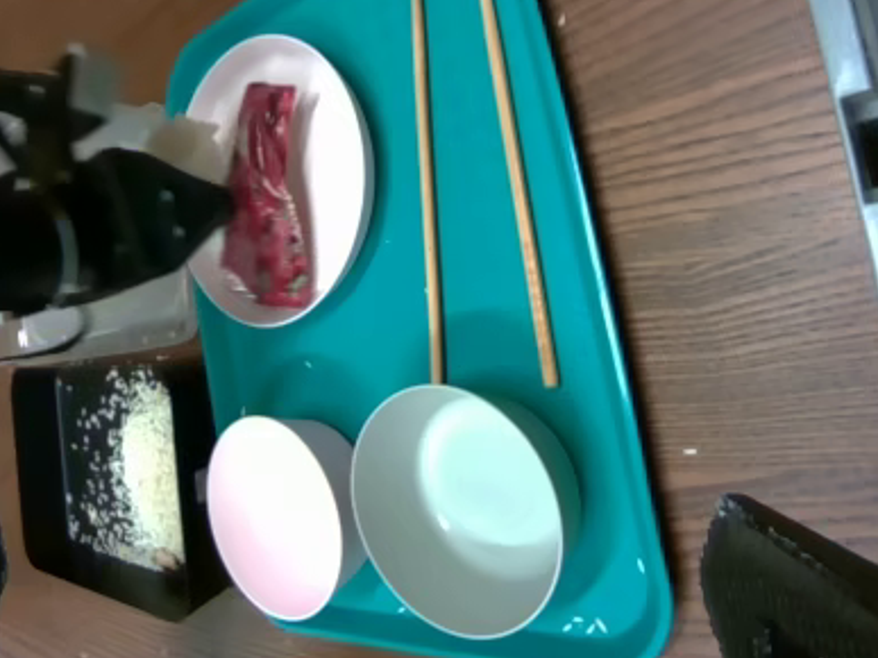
> left shift needed to align gripper with the teal tray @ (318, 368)?
A: No
B: Yes
B
> Does aligning the hand with the small white plate @ (273, 60) involve moving right?
A: Yes
B: No
B
